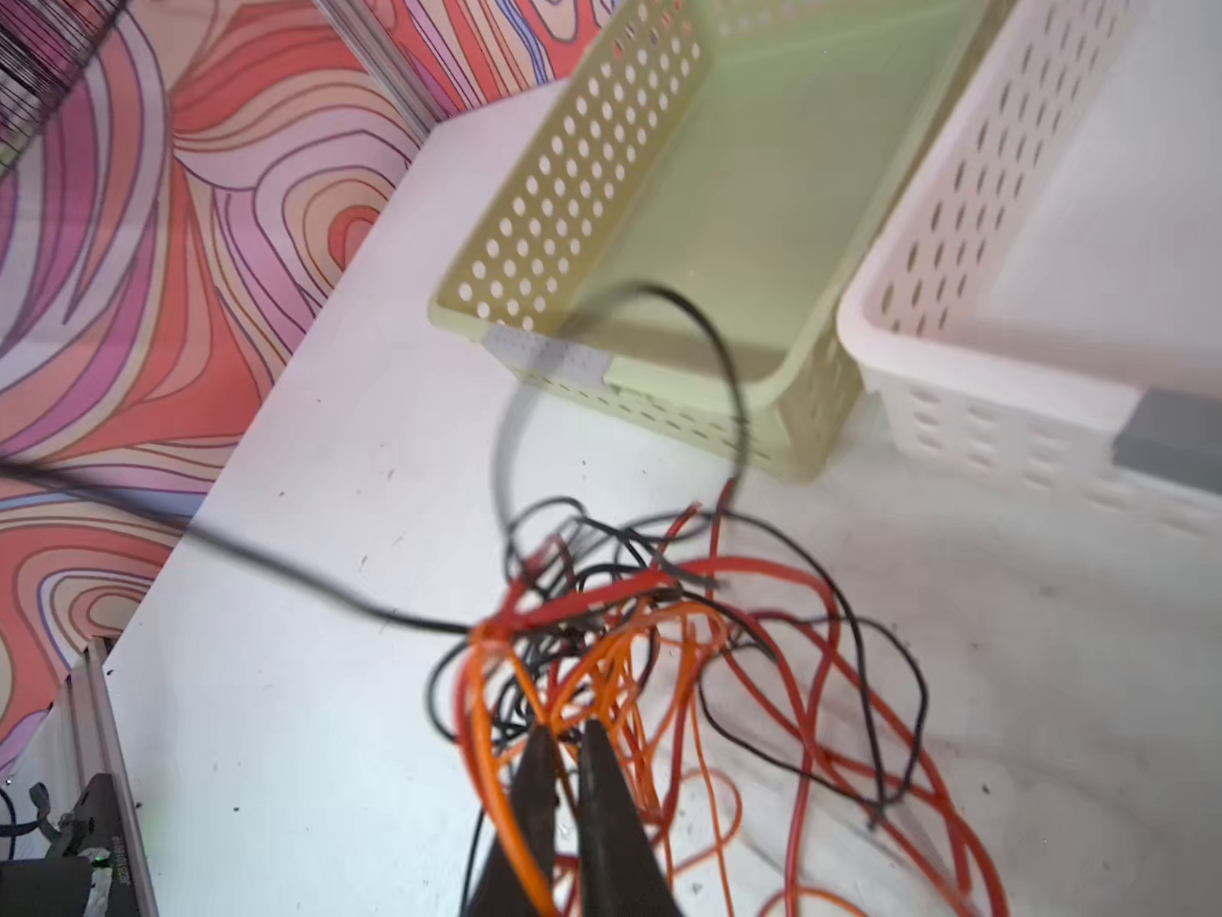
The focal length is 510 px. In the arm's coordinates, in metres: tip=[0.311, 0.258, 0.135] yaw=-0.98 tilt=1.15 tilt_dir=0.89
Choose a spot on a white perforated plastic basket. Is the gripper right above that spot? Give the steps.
White perforated plastic basket: at (1104, 234)
Where the gripper would land: (552, 750)
Gap right in the image ≈ 0.170 m
Gap up in the image ≈ 0.160 m
Image right, in the arm's axes = (cos(yaw), sin(yaw)) = (cos(-0.98), sin(-0.98)) = (0.557, -0.830)
Image up, in the arm's axes = (-sin(yaw), cos(yaw)) = (0.830, 0.557)
Move = gap right · image right + gap up · image up = 0.170 · (0.557, -0.830) + 0.160 · (0.830, 0.557) = (0.227, -0.052) m
Target = tip + move = (0.311, 0.258) + (0.227, -0.052) = (0.538, 0.206) m
Length of the move = √(0.227² + (-0.052)²) = 0.233 m
Lined up (within 0.02 m)? 0.233 ≥ 0.02, so no
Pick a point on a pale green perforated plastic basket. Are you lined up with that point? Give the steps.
Pale green perforated plastic basket: at (712, 170)
Where the gripper would land: (552, 750)
Gap right in the image ≈ 0.049 m
Gap up in the image ≈ 0.314 m
Image right, in the arm's axes = (cos(yaw), sin(yaw)) = (cos(-0.98), sin(-0.98)) = (0.557, -0.830)
Image up, in the arm's axes = (-sin(yaw), cos(yaw)) = (0.830, 0.557)
Move = gap right · image right + gap up · image up = 0.049 · (0.557, -0.830) + 0.314 · (0.830, 0.557) = (0.288, 0.134) m
Target = tip + move = (0.311, 0.258) + (0.288, 0.134) = (0.599, 0.392) m
Length of the move = √(0.288² + 0.134²) = 0.318 m
Lined up (within 0.02 m)? 0.318 ≥ 0.02, so no
